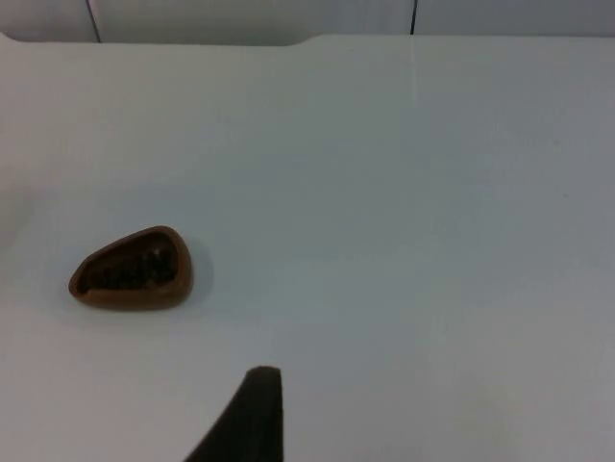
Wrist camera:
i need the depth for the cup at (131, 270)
Roughly 47.6 cm.

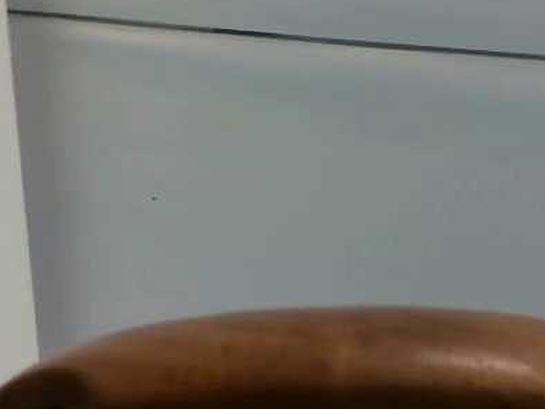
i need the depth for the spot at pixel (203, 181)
Roughly 54.4 cm.

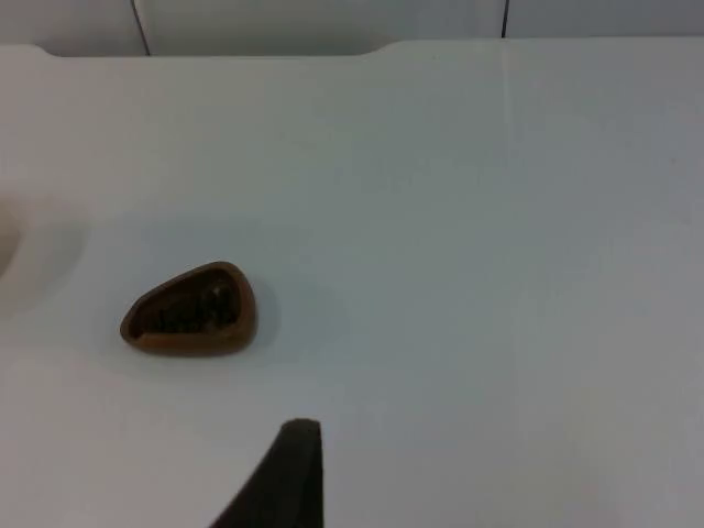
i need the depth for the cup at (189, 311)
Roughly 48.3 cm.

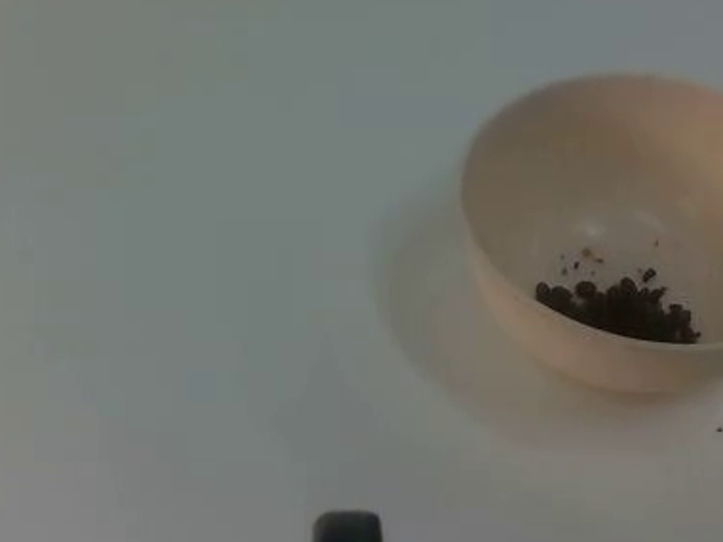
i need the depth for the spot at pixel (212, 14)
Roughly 63.3 cm.

